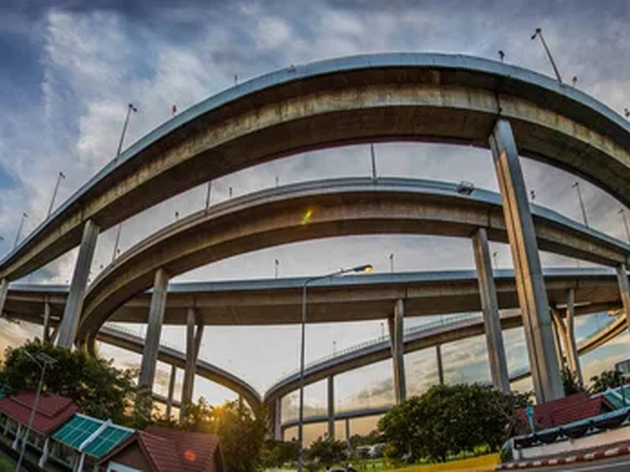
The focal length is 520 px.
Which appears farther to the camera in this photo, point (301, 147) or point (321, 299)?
point (321, 299)

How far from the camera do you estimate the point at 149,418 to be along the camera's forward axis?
32540 mm

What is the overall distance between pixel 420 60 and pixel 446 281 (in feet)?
101

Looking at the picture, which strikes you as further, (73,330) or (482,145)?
(73,330)

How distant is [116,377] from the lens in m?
34.6

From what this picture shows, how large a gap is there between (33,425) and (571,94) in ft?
111

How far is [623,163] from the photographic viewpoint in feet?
106

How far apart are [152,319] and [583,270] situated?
45.1 m

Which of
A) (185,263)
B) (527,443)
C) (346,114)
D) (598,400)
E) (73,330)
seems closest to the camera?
(527,443)

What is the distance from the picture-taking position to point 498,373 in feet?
125

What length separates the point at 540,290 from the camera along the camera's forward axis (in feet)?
89.4

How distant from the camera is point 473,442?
26.5 metres

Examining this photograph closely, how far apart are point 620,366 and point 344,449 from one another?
41740 mm

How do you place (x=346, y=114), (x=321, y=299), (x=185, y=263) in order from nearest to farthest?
1. (x=346, y=114)
2. (x=185, y=263)
3. (x=321, y=299)

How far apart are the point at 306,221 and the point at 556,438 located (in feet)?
86.8

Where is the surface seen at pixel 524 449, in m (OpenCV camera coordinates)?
(6.97, 7.09, 16.79)

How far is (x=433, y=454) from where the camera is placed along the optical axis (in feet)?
91.1

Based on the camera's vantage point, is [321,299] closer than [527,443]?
No

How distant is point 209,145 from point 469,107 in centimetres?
1547

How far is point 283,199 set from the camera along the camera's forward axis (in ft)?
123

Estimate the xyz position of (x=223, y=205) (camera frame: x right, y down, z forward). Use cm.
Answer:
(-683, -235, 3974)

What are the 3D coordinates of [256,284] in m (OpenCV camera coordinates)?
(-5.93, 5.01, 53.78)

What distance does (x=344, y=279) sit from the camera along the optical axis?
52.3 m
